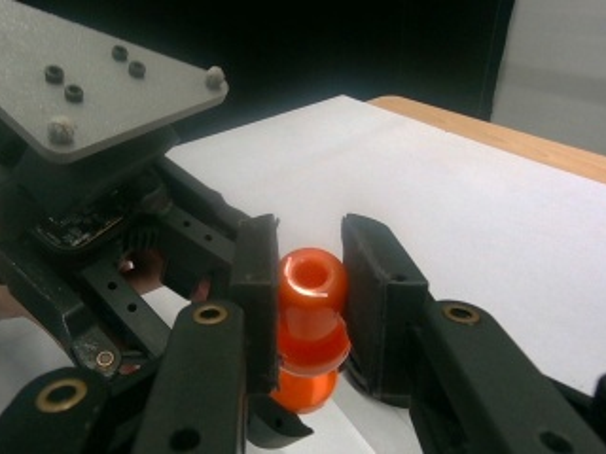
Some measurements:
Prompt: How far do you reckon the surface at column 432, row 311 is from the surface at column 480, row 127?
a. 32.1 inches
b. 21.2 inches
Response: b.

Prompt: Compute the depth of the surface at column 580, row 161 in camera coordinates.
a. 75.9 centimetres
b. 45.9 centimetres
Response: b.

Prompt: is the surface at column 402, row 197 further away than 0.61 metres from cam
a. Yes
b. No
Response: b.

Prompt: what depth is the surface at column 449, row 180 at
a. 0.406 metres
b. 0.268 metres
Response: a.

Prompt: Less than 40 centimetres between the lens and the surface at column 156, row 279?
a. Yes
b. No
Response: a.

